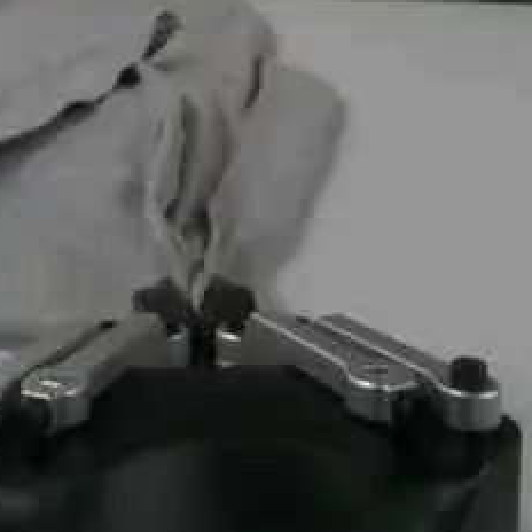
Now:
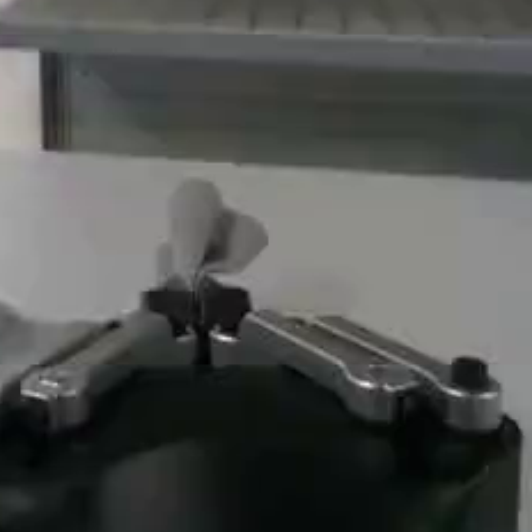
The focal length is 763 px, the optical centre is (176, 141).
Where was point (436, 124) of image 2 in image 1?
hidden
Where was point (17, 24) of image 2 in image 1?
out of view
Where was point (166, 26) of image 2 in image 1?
out of view
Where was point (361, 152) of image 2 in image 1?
hidden
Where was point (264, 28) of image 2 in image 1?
out of view
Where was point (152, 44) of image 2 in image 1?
out of view
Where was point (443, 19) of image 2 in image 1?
out of view
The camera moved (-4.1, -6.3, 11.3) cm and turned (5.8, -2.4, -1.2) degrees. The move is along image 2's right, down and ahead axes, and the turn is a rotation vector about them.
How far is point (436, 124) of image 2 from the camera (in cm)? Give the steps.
In image 1: hidden, so can't triangulate
Depth by eye ≈ 128.2 cm
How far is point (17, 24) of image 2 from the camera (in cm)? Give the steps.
In image 1: out of view, so can't triangulate
Depth by eye ≈ 97.0 cm
